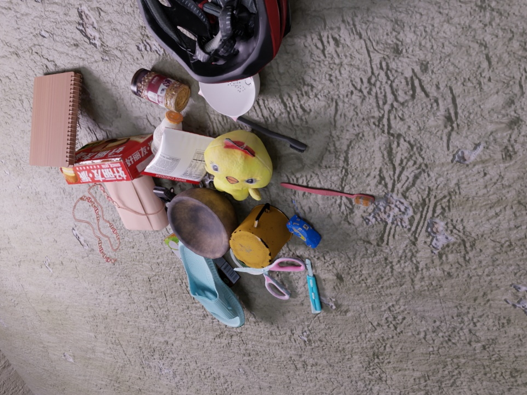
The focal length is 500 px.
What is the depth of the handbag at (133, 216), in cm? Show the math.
Edge pixels: (82, 223), (150, 177)
True size parallel to the image plane ≈ 19.0 cm
Size in pixels = √((150 − 82)² + (223 − 177)²) = 82 px
Depth = focal length × true size / size in pixels = 500 × 19.0 / 82 = 115.9 cm
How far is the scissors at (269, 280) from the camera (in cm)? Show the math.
Edge pixels: (231, 256), (305, 264)
True size parallel to the image plane ≈ 16.5 cm
Size in pixels = √((305 − 231)² + (264 − 256)²) = 74 px
Depth = focal length × true size / size in pixels = 500 × 16.5 / 74 = 111.5 cm
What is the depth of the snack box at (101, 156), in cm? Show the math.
Edge pixels: (61, 167), (152, 155)
True size parallel to the image plane ≈ 21.1 cm
Size in pixels = √((152 − 61)² + (167 − 155)²) = 92 px
Depth = focal length × true size / size in pixels = 500 × 21.1 / 92 = 114.7 cm
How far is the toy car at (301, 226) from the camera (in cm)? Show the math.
Edge pixels: (291, 199), (321, 239)
True size parallel to the image plane ≈ 9.5 cm
Size in pixels = √((321 − 291)² + (239 − 199)²) = 50 px
Depth = focal length × true size / size in pixels = 500 × 9.5 / 50 = 95.0 cm
